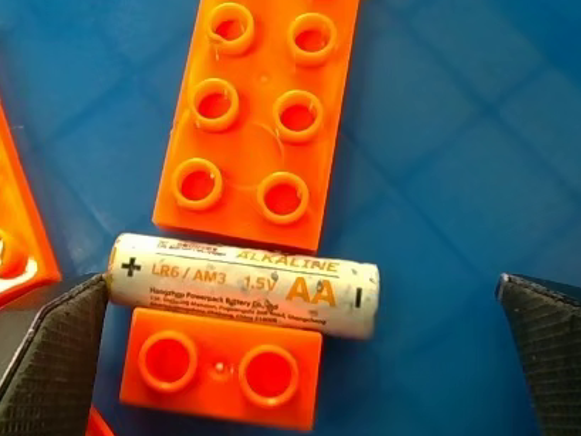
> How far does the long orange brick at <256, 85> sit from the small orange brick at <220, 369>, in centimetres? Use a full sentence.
The actual distance between the small orange brick at <220, 369> and the long orange brick at <256, 85> is close to 5.5 centimetres.
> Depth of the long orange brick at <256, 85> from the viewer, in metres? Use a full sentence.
Looking through the camera, the long orange brick at <256, 85> is about 0.111 metres away.
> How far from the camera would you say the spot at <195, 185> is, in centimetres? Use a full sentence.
The distance from the camera to the spot at <195, 185> is 10.6 centimetres.
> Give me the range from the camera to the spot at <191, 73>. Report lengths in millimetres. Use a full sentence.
The camera is separated from the spot at <191, 73> by 111 millimetres.
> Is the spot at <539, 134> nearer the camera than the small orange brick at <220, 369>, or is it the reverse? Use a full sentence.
Weighing the spot at <539, 134> against the small orange brick at <220, 369> for camera distance, the nearer is the small orange brick at <220, 369>.
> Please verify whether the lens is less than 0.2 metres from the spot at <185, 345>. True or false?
True
